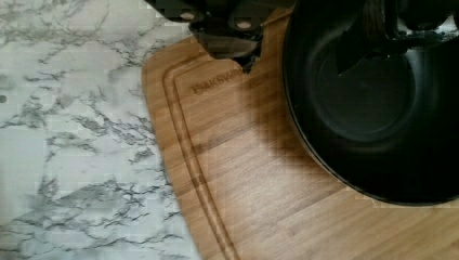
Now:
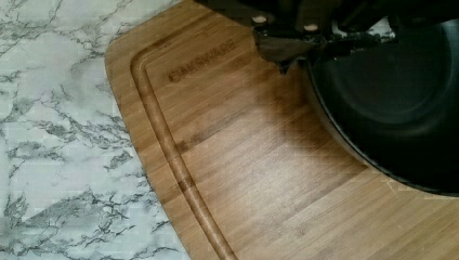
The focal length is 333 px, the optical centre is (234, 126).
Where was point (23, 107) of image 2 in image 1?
[64, 103]
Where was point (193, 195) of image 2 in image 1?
[203, 191]
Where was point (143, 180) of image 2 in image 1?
[160, 174]
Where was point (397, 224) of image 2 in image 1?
[376, 234]
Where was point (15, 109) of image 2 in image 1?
[57, 104]
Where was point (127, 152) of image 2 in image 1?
[149, 149]
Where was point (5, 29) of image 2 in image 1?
[57, 35]
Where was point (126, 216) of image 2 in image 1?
[142, 204]
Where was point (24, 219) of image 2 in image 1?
[54, 199]
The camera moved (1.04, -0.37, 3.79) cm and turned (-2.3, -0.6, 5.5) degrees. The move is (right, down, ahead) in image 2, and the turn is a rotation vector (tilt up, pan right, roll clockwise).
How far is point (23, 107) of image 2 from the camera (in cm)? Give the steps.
In image 1: (64, 103)
Lens distortion: small
Without the rotation = (64, 103) rotated by (2.3, 0.6, -5.5) degrees = (66, 106)
Parallax in x = 66 - 23 = 43 px
Pixels from centre = 66 - 234 = -168 px
Depth = (focal length * move right - pixels from centre * move ahead) / parallax = (333 * 1.04 - (-168) * 3.79) / 43 = (346.32 - (-636.72)) / 43 = 983.04 / 43 = 22.9 cm
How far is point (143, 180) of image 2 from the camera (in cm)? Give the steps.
In image 1: (160, 174)
Lens distortion: small
Without the rotation = (160, 174) rotated by (2.3, 0.6, -5.5) degrees = (168, 167)
Parallax in x = 168 - 143 = 25 px
Pixels from centre = 168 - 234 = -66 px
Depth = (focal length * move right - pixels from centre * move ahead) / parallax = (333 * 1.04 - (-66) * 3.79) / 25 = (346.32 - (-250.14)) / 25 = 596.46 / 25 = 23.9 cm
